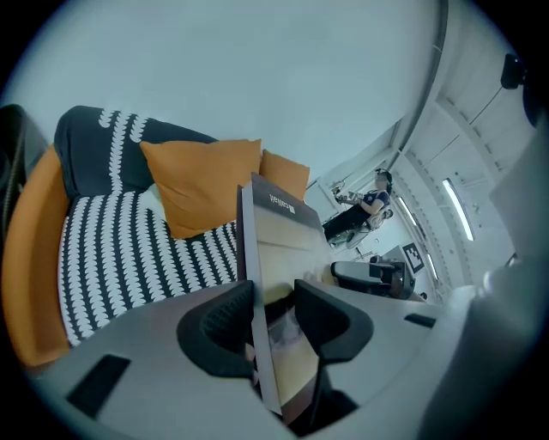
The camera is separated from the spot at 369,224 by 154 cm.
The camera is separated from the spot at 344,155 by 140 cm.
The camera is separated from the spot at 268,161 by 77 cm.
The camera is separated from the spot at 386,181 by 143 cm.
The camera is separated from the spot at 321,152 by 113 cm.
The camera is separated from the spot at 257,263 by 10 cm.
